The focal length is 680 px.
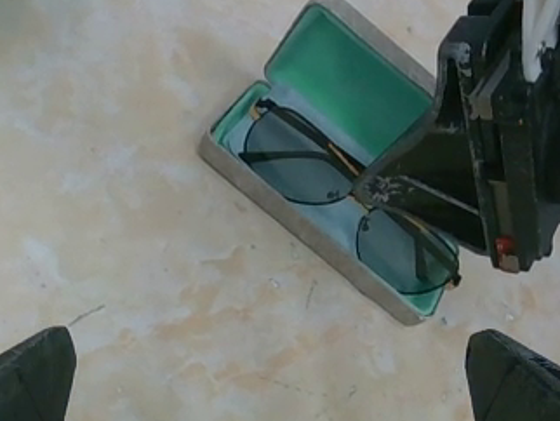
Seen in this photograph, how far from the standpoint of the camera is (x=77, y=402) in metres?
0.279

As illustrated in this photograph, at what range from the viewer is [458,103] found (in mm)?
256

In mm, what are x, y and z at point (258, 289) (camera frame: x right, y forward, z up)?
(-11, 350, -41)

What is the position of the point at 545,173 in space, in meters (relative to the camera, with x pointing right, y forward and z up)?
(0.094, 0.245, 0.013)

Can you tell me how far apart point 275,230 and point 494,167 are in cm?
14.8

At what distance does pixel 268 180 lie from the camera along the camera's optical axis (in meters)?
0.372

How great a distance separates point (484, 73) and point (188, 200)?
0.580ft

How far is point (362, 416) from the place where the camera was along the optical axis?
0.341 metres

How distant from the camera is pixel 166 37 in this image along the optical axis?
0.408 m

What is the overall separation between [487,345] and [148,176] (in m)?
0.246

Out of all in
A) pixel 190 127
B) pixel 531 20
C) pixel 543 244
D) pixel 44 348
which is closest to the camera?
pixel 44 348

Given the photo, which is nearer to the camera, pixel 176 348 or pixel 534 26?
pixel 534 26

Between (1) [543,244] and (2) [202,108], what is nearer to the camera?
(1) [543,244]

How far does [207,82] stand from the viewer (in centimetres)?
40.6

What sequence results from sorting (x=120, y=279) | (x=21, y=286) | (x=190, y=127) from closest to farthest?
(x=21, y=286), (x=120, y=279), (x=190, y=127)

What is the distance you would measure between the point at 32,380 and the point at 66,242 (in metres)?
0.198

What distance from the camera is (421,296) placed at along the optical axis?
0.383m

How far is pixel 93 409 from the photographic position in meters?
0.280

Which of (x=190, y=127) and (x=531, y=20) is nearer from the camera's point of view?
(x=531, y=20)

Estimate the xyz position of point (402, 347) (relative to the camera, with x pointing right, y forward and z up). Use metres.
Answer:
(0.068, 0.376, -0.076)

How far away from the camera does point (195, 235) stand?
1.144ft

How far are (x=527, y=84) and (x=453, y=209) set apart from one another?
0.088 metres
